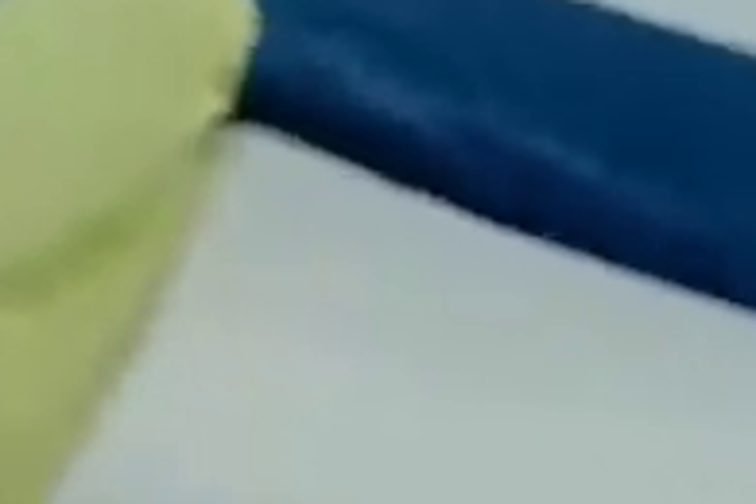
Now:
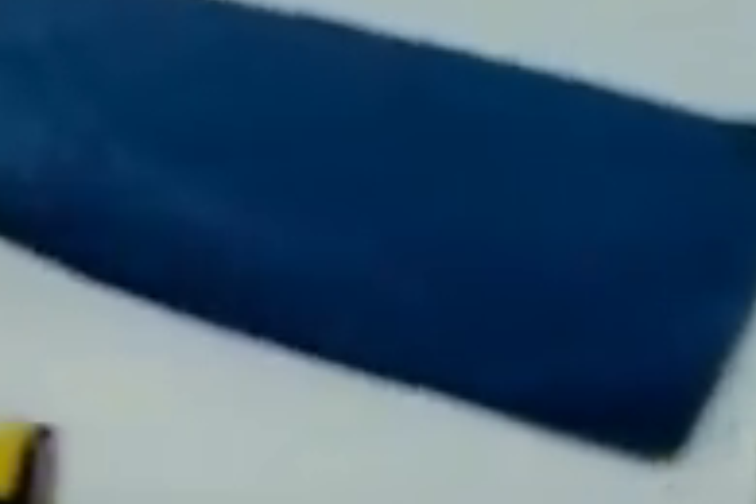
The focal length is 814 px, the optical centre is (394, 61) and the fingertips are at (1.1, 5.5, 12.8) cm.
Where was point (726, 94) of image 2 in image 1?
out of view
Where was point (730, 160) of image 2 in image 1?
out of view
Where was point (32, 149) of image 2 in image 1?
[426, 109]
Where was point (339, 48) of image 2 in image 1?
[716, 64]
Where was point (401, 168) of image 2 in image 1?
out of view
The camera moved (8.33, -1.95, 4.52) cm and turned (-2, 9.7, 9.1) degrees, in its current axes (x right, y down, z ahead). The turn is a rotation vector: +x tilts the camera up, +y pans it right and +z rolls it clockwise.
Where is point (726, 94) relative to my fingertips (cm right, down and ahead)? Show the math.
Match in image 1: out of view, so can't triangulate
Depth ≈ 19.5 cm
Right of the camera ≈ 8.5 cm
Down from the camera ≈ 0.9 cm
Offset = (right, down, depth) − fingertips = (8.5, 0.9, 19.5) − (1.1, 5.5, 12.8) = (7.4, -4.6, 6.7) cm
If I closed now, would that point be between the fingertips? no
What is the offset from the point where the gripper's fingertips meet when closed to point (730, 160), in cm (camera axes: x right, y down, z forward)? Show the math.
Match in image 1: out of view, so can't triangulate
Depth ≈ 17.9 cm
Right of the camera ≈ 7.9 cm
Down from the camera ≈ 2.3 cm
Offset = (right, down, depth) − fingertips = (7.9, 2.3, 17.9) − (1.1, 5.5, 12.8) = (6.8, -3.2, 5.1) cm
If I closed now, would that point be between the fingertips? no
